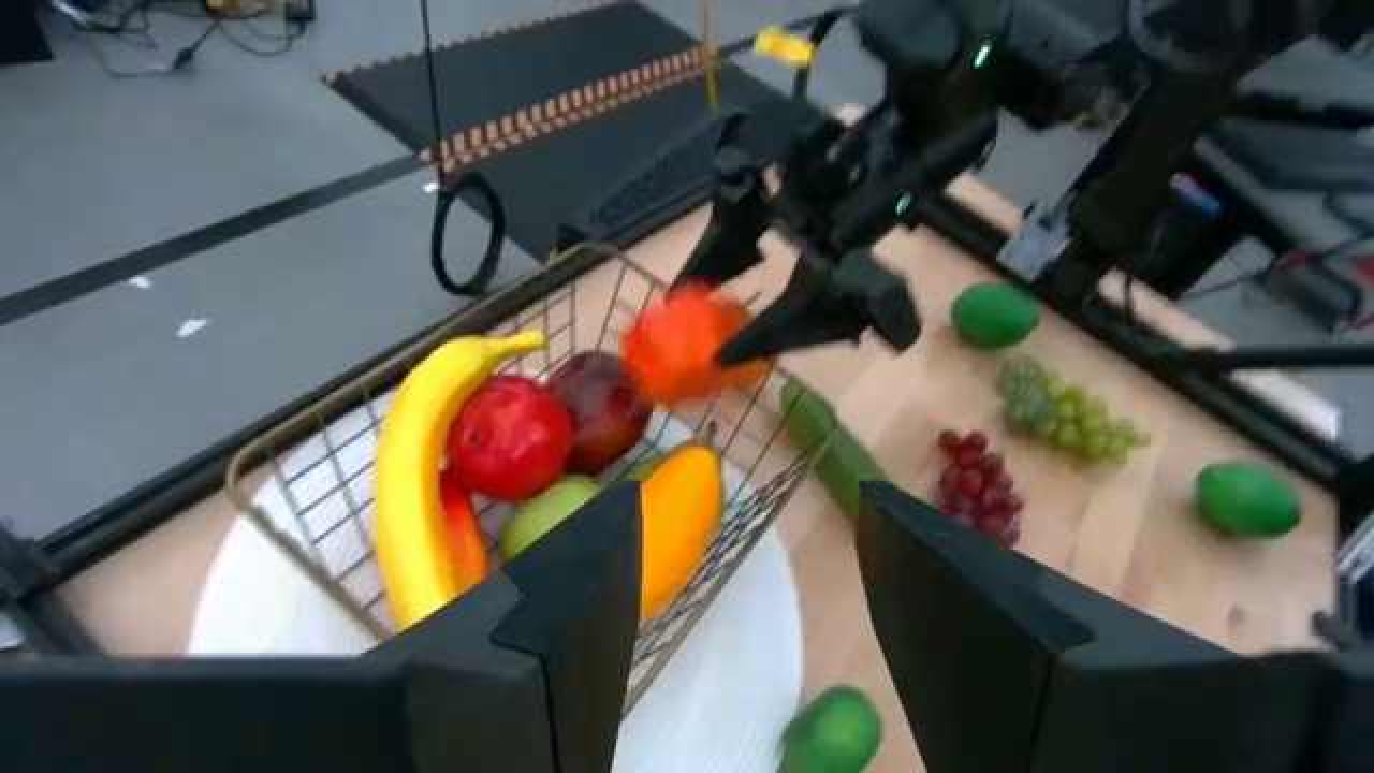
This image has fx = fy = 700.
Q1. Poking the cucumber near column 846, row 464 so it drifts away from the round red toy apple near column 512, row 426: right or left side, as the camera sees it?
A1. Left

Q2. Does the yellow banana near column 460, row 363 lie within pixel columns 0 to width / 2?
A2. Yes

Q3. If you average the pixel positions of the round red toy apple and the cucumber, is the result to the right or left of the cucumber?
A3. Left

